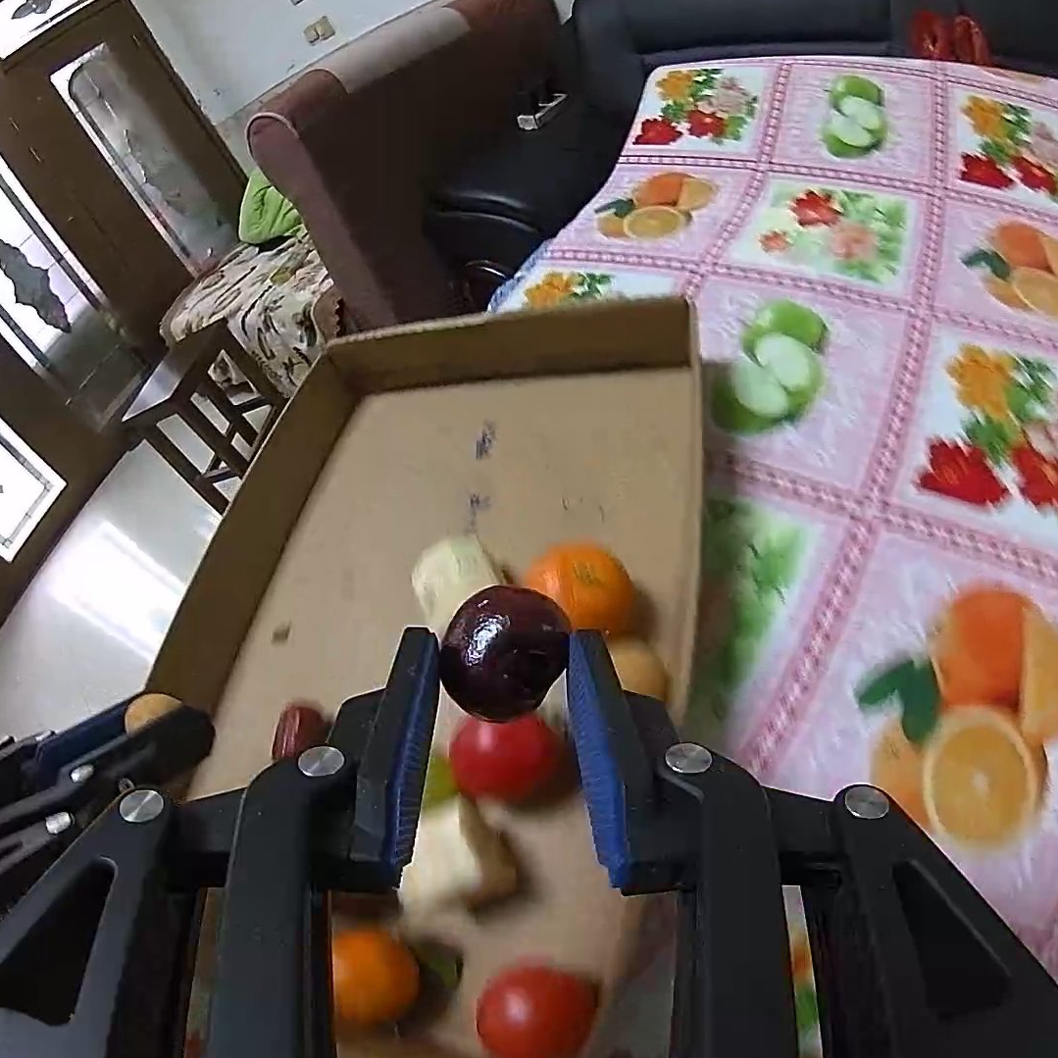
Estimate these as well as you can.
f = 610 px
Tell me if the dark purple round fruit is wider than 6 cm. no
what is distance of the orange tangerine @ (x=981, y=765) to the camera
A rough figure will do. Somewhere near 12 cm.
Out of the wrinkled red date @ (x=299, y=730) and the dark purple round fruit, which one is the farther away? The wrinkled red date is deeper.
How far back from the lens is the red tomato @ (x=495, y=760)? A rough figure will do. It's roughly 16 cm from the lens.
